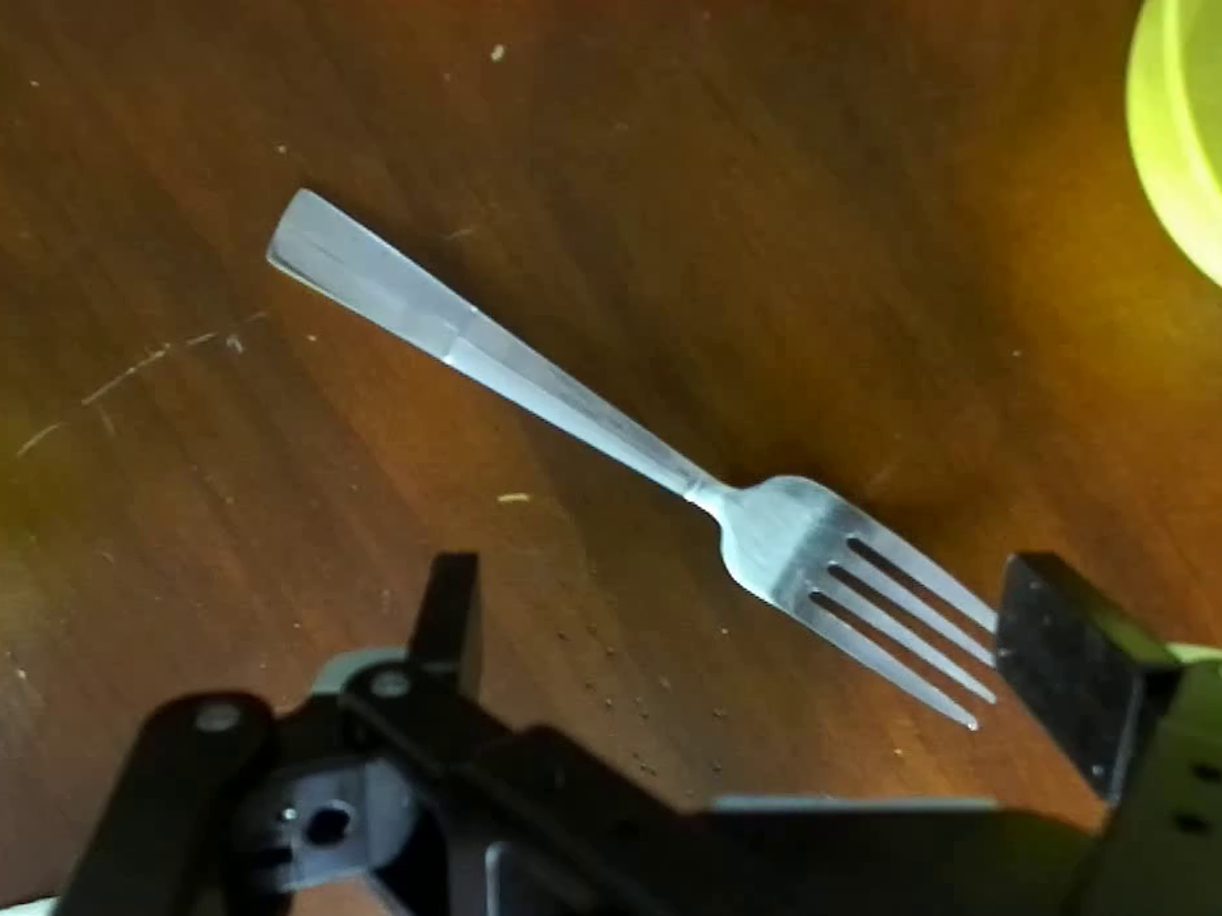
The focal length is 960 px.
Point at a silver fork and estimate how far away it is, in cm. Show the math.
Pixel: (808, 547)
Edge pixels: (284, 213), (880, 599)
Apparent size = √((880 − 284)² + (599 − 213)²) = 710 px
Real size ≈ 16.0 cm
Distance from the camera = focal length × real size ÷ apparent size = 960 × 16.0 ÷ 710 = 21.6 cm
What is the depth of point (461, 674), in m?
0.128
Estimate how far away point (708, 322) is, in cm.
21.1
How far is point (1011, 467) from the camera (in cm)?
20.3
